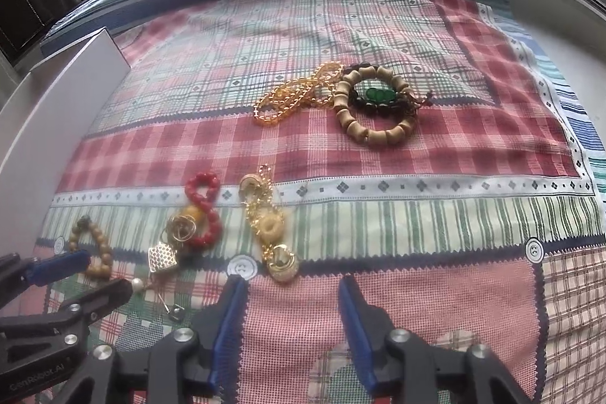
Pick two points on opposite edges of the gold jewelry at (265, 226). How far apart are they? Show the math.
Real size ≈ 2.6 cm
Edges: (252, 230), (283, 221)
Apparent size = √((283 - 252)² + (230 - 221)²) = 32 px
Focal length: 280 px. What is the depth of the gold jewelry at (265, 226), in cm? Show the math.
Distance from the camera = focal length · real size / apparent size = 280 · 2.6 / 32 = 22.8 cm
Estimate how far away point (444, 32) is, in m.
0.305
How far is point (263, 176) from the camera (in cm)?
23.9
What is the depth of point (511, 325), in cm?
14.9
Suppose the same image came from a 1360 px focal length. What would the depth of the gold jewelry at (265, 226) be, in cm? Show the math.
Distance from the camera = focal length · real size / apparent size = 1360 · 2.6 / 32 = 110.5 cm
